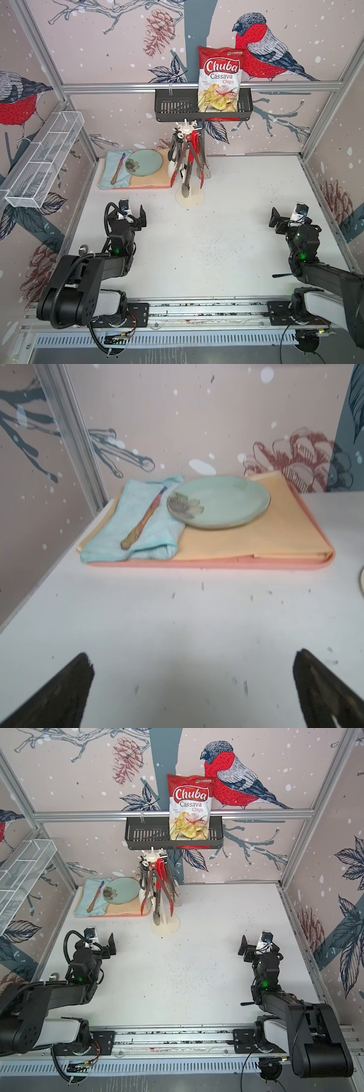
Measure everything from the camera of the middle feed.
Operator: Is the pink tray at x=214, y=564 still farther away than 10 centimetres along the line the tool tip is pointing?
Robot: yes
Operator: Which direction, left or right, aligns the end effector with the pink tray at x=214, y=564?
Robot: right
